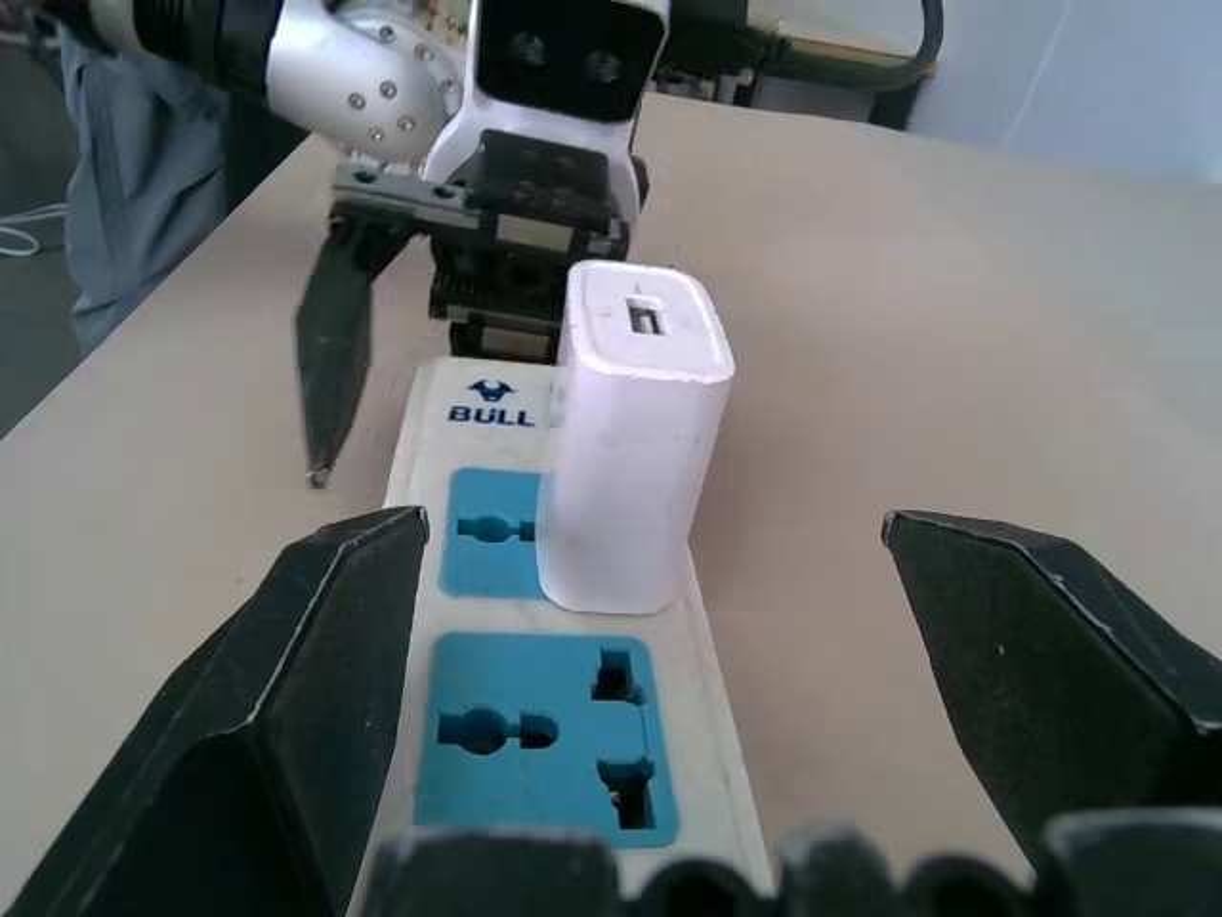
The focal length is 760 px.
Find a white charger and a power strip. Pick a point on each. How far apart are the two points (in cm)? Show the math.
White charger: pixel (646, 362), depth ~ 11.3 cm
Power strip: pixel (478, 411), depth ~ 17.3 cm
Difference across the image ~ 3.5 cm
Depth difference = 17.3 - 11.3 = 6.0 cm
Straight-line distance = sqrt(difference across the image**2 + depth difference**2) = sqrt(3.5**2 + 6.0**2) = 6.9 cm
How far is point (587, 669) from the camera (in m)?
0.12
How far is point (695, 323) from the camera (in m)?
0.13
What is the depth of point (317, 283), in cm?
18.7
